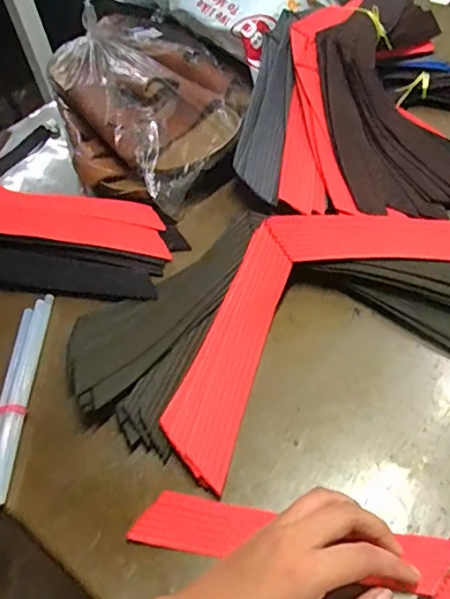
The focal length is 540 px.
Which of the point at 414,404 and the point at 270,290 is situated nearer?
the point at 414,404

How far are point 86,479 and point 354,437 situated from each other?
0.196m

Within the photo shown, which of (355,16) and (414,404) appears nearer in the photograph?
(414,404)

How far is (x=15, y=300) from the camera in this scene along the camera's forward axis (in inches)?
19.67

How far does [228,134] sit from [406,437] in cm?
32.7

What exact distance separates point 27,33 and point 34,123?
89.9 cm

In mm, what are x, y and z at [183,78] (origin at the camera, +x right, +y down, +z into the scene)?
(-44, -235, 559)

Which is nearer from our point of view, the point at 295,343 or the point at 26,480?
the point at 26,480

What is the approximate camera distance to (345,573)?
1.002ft

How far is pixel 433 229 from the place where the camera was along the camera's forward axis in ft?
1.568

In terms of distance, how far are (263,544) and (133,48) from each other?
54.5 centimetres

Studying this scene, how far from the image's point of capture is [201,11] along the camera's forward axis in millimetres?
562

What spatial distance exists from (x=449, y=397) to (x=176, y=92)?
0.396 meters

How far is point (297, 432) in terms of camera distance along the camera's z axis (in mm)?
403

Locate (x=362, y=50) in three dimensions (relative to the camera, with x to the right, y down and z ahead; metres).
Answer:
(0.139, -0.252, 0.522)

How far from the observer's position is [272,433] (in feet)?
1.321

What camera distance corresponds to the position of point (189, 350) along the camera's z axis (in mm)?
441

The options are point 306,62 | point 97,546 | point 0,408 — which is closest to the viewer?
point 97,546

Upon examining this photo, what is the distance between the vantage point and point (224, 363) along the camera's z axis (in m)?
0.431

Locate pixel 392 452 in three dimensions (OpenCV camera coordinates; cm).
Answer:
(12.0, 10.9, 38.9)

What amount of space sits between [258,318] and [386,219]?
153 mm

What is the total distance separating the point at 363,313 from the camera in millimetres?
462

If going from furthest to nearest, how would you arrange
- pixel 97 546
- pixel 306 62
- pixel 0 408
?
pixel 306 62 > pixel 0 408 > pixel 97 546
